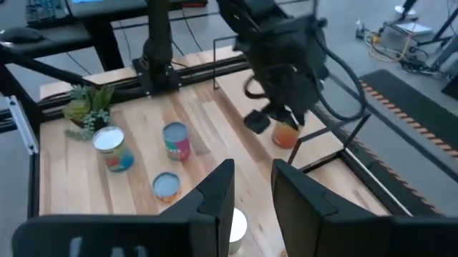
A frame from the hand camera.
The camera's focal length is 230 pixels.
- The silver-topped can at pixel (x=117, y=154): how long?
- 11.5 centimeters
- What does the silver-topped can at pixel (x=117, y=154) measure across?
- 5.9 centimeters
